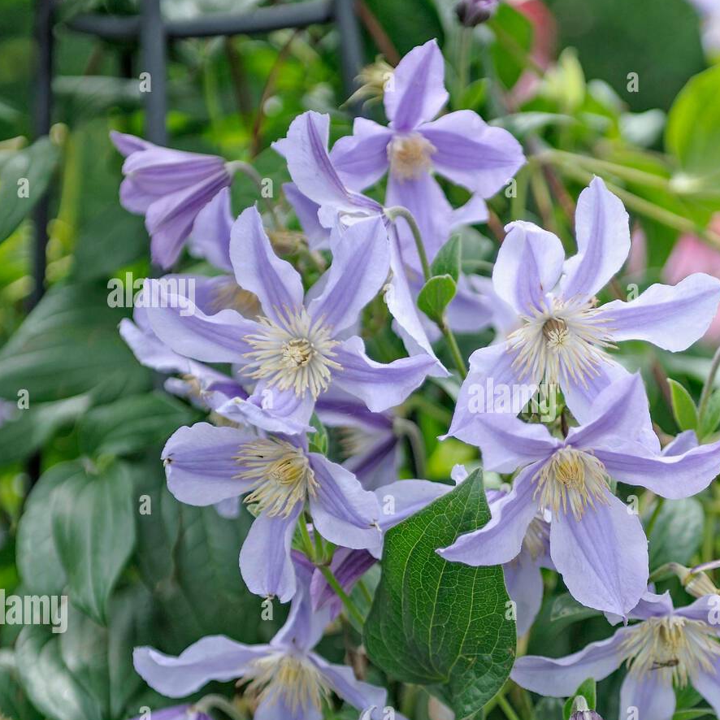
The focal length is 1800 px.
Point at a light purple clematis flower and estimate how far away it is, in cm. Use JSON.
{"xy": [292, 331], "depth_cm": 47.9}
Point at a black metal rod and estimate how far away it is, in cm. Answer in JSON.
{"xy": [41, 130], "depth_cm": 59.4}
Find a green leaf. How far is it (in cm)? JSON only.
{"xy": [443, 605], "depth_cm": 47.3}
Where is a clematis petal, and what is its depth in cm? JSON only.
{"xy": [664, 466], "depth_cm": 44.6}
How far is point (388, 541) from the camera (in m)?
0.471
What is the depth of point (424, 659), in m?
0.488
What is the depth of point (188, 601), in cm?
54.8
